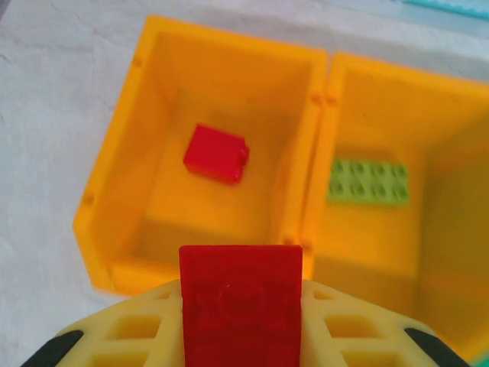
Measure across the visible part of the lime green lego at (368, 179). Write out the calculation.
Physical size: about 3.1 cm
Edges: (367, 203), (370, 162)
Size in pixels = sqrt((370 - 367)^2 + (203 - 162)^2) = 41 px
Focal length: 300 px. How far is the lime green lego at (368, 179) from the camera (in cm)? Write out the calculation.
Distance = focal length * physical size / size in pixels = 300 * 3.1 / 41 = 22.7 cm
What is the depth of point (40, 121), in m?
0.26
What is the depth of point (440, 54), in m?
0.28
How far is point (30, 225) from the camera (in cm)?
23.9
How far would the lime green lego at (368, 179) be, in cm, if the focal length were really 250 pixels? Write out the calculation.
Distance = focal length * physical size / size in pixels = 250 * 3.1 / 41 = 18.9 cm
